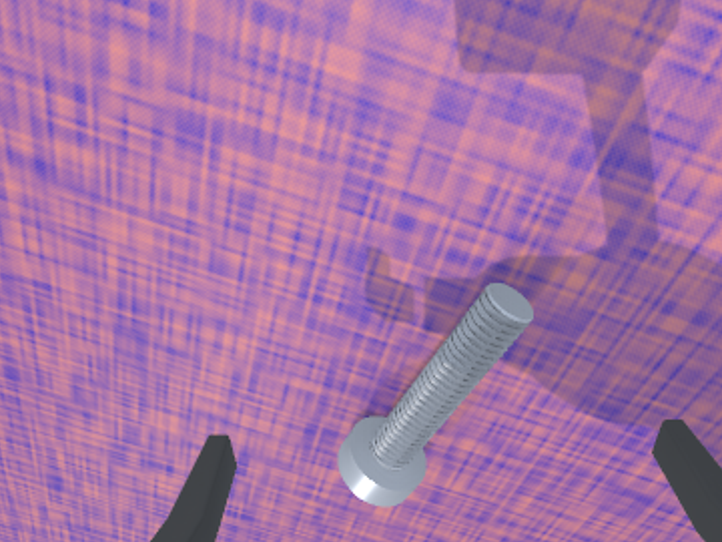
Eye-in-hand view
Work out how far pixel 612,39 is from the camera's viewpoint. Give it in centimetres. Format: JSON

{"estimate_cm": 15.5}

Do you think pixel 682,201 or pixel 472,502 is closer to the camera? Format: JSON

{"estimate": "pixel 682,201"}

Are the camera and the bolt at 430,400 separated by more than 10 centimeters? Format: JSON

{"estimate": true}

